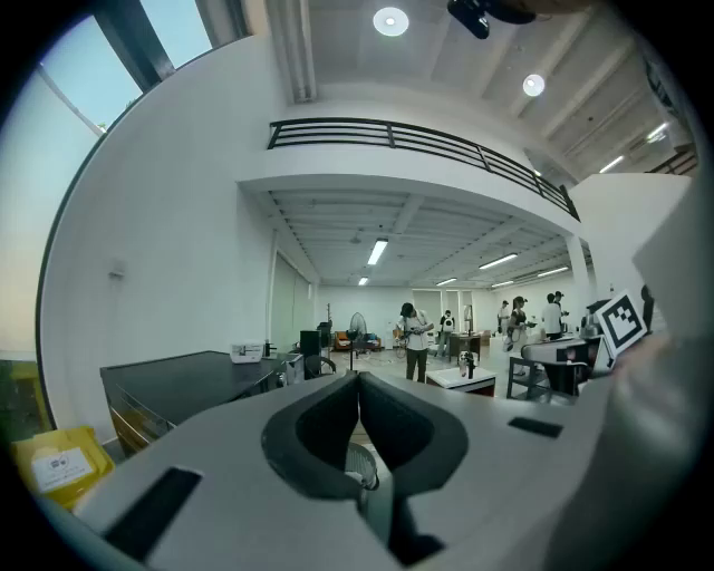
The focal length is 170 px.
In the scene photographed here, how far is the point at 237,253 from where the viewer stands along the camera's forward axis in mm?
1553

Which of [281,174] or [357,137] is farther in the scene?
[357,137]

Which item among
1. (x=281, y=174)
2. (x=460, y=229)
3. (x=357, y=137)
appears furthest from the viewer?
(x=460, y=229)

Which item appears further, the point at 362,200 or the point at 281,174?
the point at 362,200

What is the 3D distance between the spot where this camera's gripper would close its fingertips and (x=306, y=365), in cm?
278.6

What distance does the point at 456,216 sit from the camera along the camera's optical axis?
7.640 feet

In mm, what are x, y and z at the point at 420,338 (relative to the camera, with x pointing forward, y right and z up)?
(2758, 1128, -867)

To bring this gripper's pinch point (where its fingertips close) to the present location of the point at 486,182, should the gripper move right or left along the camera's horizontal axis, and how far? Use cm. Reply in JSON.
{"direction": "right", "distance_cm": 157.7}

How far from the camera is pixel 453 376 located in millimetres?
1315

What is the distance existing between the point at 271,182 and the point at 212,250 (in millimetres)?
909

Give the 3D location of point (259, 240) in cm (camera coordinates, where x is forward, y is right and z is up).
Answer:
(201.4, -126.0, 63.9)

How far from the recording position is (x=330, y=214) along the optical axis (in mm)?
2492

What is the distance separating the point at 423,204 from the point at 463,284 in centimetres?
372.1

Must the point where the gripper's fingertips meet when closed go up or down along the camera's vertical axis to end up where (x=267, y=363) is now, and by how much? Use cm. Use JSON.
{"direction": "down", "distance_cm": 28.8}

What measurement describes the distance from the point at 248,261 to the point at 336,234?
1.766m

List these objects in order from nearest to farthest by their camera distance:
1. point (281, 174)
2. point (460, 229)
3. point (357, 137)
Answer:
point (281, 174), point (357, 137), point (460, 229)

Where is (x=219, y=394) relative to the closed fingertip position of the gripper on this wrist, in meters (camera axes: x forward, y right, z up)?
(0.222, -0.368, -0.228)

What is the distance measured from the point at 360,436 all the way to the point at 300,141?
3.444m

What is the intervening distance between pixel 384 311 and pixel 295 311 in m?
2.644

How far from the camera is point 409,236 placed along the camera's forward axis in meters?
3.105

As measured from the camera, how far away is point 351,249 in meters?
3.768

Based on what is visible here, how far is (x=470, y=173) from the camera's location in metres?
1.518

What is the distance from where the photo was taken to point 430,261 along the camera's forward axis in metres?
4.285

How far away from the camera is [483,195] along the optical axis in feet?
4.904

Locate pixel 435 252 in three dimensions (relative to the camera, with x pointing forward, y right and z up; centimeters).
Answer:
(376.0, 192.6, 86.2)

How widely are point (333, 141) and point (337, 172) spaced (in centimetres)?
79.1

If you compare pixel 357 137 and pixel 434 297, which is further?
pixel 434 297
